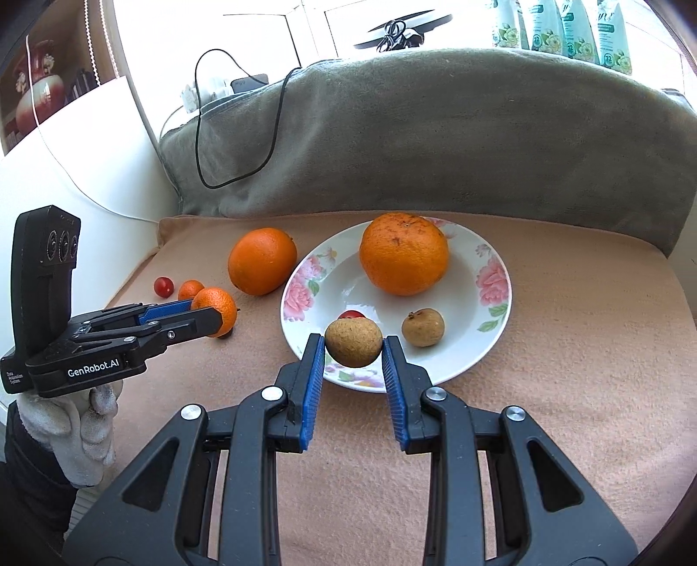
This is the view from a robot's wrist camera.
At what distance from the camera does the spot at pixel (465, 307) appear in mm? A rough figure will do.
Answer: 188 millimeters.
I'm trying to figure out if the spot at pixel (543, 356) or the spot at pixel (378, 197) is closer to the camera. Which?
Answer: The spot at pixel (543, 356).
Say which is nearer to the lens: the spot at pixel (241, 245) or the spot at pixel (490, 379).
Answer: The spot at pixel (490, 379).
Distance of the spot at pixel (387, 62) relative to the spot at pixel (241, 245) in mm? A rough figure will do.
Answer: 225 millimeters.
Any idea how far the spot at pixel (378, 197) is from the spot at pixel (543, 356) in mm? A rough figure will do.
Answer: 229 millimeters.
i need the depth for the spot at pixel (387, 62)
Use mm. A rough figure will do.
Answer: 183 millimeters.
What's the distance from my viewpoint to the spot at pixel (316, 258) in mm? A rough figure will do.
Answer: 251 millimeters.
